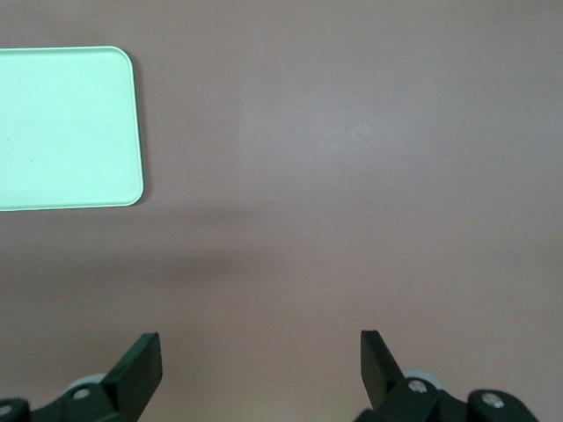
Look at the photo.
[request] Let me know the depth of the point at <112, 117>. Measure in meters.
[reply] 0.579 m
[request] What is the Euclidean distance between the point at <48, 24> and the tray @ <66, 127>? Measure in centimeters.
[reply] 16.9 cm
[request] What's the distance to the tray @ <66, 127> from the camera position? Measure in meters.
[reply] 0.579 m
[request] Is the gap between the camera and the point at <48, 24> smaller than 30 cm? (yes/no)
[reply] no
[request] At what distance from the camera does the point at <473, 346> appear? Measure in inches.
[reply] 25.9 in
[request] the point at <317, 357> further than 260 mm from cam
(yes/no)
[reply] yes
